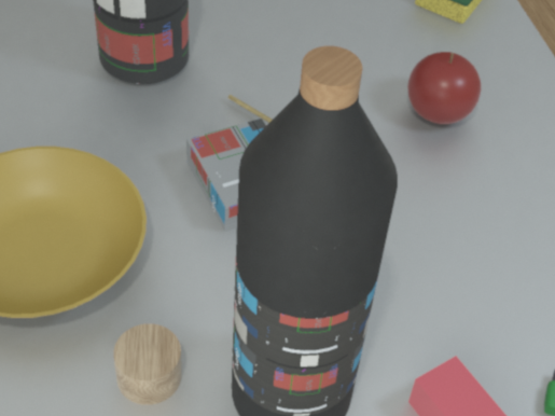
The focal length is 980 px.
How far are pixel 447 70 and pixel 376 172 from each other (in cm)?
37.6

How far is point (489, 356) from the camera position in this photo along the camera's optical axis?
0.74 meters

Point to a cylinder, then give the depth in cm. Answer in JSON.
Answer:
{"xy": [148, 363], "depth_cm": 68.7}

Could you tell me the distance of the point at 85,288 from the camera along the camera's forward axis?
2.473 feet

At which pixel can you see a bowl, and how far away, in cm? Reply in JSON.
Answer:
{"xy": [31, 232], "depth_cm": 79.4}

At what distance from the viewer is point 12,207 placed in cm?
80.6

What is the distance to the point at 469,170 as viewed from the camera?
868 mm

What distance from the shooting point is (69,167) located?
0.81 meters

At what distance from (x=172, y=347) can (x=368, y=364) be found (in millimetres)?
147

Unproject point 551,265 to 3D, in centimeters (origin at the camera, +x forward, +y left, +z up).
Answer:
(80.4, -22.6, -4.8)

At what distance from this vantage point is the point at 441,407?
67.6 centimetres

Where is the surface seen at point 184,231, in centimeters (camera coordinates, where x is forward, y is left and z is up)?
(80.7, 7.6, -1.9)

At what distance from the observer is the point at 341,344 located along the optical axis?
23.74 inches

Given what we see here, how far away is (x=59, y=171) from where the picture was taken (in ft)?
2.67
